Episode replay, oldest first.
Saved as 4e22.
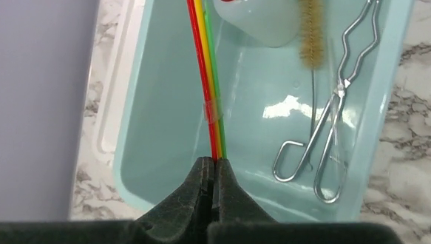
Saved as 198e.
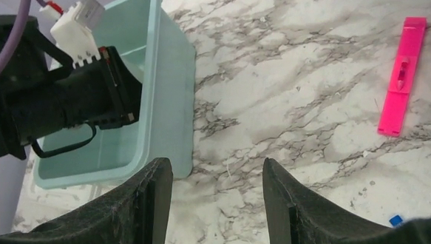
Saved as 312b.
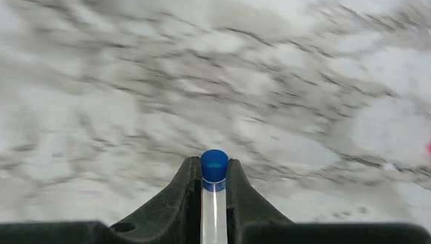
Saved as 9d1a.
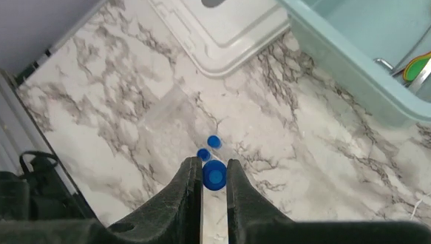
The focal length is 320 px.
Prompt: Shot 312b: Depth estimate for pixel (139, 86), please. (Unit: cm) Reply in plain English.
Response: Pixel (139, 86) has a depth from the camera of 21.5 centimetres.

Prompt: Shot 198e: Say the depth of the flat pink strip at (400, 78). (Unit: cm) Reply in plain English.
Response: The picture puts the flat pink strip at (400, 78) at a depth of 38.5 centimetres.

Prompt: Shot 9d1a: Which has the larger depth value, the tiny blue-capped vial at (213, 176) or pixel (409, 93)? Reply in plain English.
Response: Of the two, the tiny blue-capped vial at (213, 176) and pixel (409, 93), the farther is pixel (409, 93).

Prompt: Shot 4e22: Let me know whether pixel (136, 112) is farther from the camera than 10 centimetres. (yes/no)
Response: yes

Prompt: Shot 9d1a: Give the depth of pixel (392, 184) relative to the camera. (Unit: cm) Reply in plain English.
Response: Measured from the camera, pixel (392, 184) is 35.0 centimetres away.

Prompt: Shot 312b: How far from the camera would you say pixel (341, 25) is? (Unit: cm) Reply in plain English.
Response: Looking through the camera, pixel (341, 25) is about 19.8 centimetres away.

